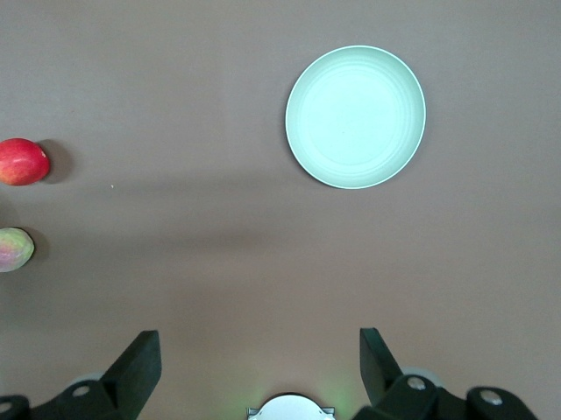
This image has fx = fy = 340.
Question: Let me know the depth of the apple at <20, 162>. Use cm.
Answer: about 53 centimeters

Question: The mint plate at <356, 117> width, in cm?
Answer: about 22 centimeters

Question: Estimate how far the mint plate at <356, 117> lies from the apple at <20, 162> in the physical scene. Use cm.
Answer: about 54 centimeters

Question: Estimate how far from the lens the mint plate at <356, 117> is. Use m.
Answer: about 0.55 meters

